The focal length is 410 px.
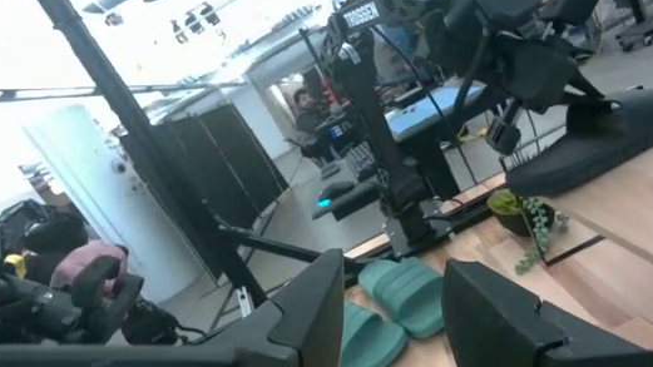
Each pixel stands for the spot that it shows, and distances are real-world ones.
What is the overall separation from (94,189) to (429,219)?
4157 millimetres

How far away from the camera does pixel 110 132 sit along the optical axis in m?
4.293

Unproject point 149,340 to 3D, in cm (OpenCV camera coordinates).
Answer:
(-37.1, 33.1, 87.3)

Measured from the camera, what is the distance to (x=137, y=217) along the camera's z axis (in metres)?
4.331

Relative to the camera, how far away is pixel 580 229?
23.35 inches

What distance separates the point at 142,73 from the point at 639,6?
17.303 feet

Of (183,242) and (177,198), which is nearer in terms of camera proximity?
(177,198)

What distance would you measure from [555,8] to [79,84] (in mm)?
4447

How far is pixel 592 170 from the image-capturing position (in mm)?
420

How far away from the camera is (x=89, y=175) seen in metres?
4.136

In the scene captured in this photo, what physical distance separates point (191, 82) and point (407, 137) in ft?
13.369

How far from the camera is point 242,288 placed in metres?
0.831

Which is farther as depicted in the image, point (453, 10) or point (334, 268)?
point (453, 10)

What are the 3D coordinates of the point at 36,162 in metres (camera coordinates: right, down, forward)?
(-2.649, -0.193, 3.913)

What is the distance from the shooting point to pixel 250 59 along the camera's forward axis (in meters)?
4.739

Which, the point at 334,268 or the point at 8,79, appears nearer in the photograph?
the point at 334,268

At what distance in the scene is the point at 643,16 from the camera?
13.163ft

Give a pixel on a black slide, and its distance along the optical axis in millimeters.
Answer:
(623, 125), 418 millimeters
